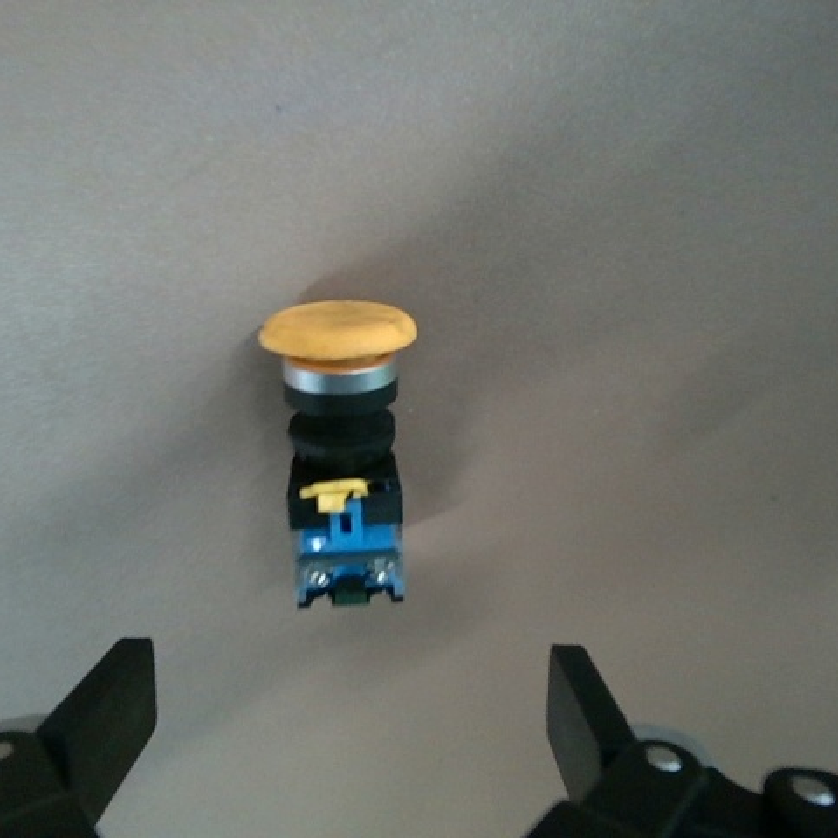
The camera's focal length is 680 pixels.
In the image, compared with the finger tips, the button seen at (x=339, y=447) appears higher.
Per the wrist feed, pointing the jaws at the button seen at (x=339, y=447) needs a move up.
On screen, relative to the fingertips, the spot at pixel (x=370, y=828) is lower.
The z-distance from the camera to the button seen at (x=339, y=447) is 7 inches.
